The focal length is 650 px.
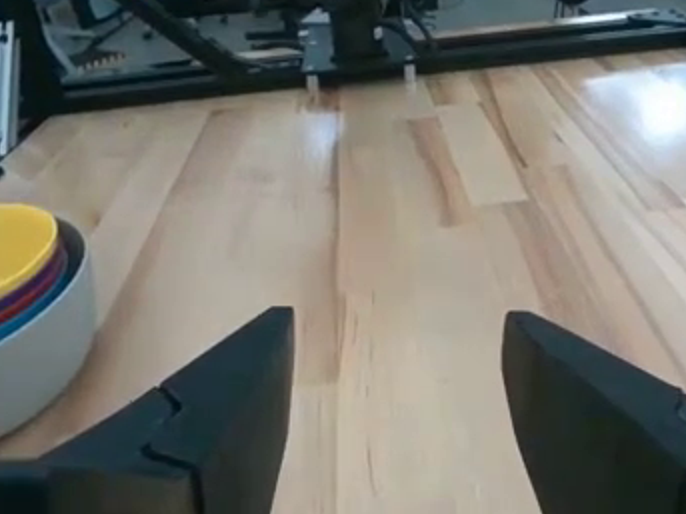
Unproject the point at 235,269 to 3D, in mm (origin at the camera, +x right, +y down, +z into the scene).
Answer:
(-71, 8, 431)

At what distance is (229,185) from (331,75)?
0.24 meters

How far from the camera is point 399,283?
1.309ft

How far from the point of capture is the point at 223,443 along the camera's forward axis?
0.07 metres

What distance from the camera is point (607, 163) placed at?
497mm

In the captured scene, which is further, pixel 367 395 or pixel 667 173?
pixel 667 173

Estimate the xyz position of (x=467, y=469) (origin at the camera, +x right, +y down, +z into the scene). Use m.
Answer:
(0.054, 0.091, 0.284)

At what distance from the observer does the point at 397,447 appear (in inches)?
11.70

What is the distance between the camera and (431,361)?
0.34 metres

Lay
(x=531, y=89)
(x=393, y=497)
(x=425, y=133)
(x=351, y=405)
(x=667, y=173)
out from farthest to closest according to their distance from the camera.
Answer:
1. (x=531, y=89)
2. (x=425, y=133)
3. (x=667, y=173)
4. (x=351, y=405)
5. (x=393, y=497)

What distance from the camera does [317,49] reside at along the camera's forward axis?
29.06 inches

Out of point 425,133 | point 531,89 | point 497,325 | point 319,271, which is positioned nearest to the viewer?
point 497,325

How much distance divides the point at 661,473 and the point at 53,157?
0.66 metres

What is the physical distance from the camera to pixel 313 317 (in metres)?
0.38

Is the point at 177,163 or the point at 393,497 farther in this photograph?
the point at 177,163

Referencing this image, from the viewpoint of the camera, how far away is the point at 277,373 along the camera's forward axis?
0.296 feet

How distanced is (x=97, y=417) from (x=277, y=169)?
0.913 ft

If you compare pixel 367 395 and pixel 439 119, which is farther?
pixel 439 119

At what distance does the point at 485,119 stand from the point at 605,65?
18.9 cm

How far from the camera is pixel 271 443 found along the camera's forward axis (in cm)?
8.9

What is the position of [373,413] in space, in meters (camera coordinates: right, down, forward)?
(0.015, 0.074, 0.315)

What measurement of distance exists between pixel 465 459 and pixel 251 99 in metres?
0.52

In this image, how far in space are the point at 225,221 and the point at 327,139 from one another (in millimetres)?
154
